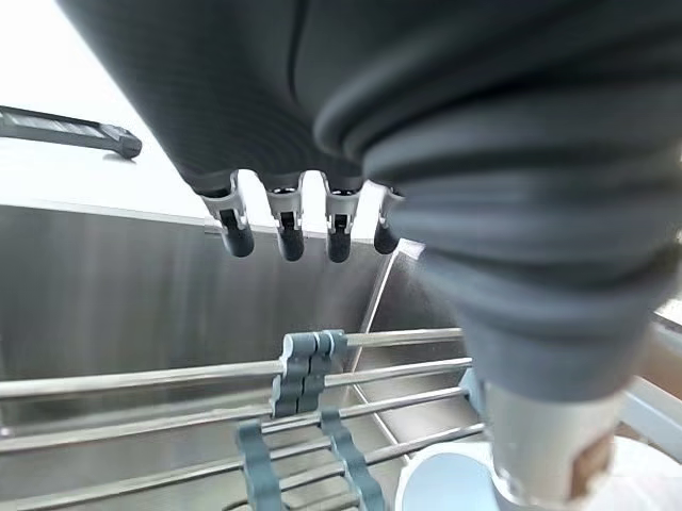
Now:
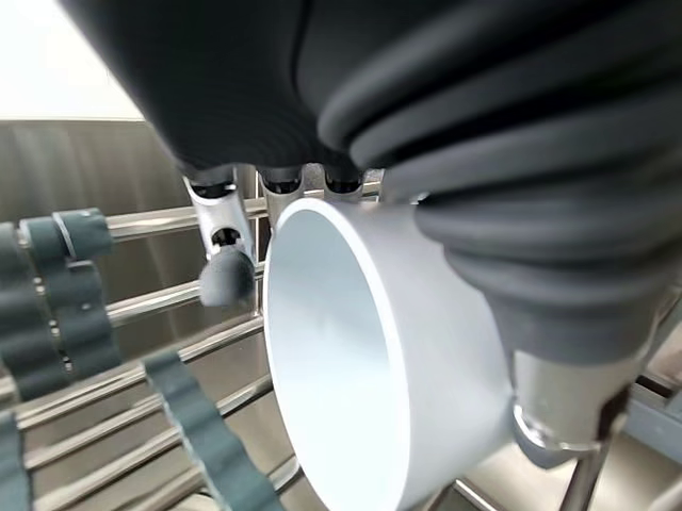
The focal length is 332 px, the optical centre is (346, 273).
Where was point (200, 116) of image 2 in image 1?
on the gripper
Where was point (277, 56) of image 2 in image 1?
on the gripper
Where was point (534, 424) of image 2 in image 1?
on the gripper
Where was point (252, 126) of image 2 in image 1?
on the gripper
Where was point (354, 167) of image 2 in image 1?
on the gripper
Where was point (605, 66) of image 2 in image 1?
on the gripper
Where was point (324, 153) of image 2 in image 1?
on the gripper
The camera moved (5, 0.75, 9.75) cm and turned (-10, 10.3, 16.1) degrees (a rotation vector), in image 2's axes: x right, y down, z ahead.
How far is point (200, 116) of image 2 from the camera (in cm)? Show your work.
Match in image 1: it moves with the camera, so can't triangulate
Depth ≈ 6.9 cm
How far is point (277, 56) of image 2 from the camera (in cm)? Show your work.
Match in image 1: it moves with the camera, so can't triangulate
Depth ≈ 5.5 cm
